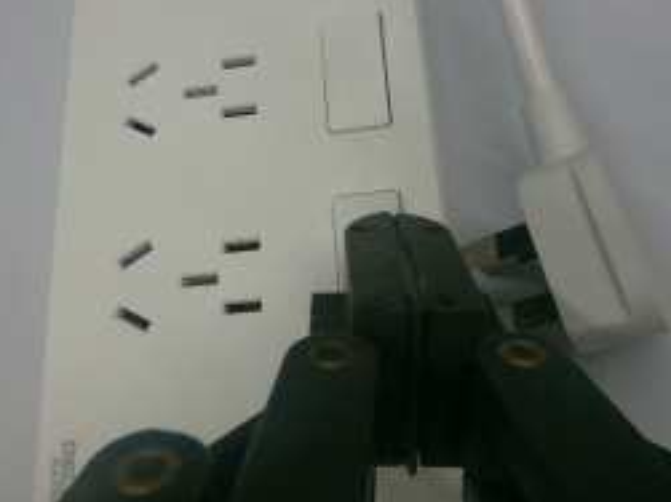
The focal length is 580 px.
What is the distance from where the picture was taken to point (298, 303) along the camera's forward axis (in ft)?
0.376

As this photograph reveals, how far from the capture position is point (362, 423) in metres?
0.062

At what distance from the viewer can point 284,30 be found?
13.3 cm

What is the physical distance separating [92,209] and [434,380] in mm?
90

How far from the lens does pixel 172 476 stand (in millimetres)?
58

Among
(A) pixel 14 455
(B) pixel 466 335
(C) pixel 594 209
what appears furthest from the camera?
(A) pixel 14 455

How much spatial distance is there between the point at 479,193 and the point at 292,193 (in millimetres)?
47

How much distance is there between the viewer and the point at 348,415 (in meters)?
0.063

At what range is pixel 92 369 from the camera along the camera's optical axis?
12.1 centimetres

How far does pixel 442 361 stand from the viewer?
0.248 feet

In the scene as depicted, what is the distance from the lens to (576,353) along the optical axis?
0.126m

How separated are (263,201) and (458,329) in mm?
60

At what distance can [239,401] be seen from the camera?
0.111 metres

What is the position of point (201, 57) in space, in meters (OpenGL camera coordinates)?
(-0.031, 0.046, -0.135)

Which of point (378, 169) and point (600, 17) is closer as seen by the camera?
point (378, 169)

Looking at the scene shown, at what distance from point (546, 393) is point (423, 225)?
0.036 meters

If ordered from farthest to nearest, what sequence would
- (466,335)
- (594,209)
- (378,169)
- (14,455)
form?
1. (14,455)
2. (378,169)
3. (594,209)
4. (466,335)

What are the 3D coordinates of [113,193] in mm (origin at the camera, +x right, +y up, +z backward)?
(-50, 13, -130)

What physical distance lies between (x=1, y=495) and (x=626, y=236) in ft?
0.489

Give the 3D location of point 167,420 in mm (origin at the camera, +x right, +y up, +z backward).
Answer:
(-33, -33, -114)

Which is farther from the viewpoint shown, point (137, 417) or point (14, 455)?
point (14, 455)

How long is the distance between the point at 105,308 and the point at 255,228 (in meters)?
0.036
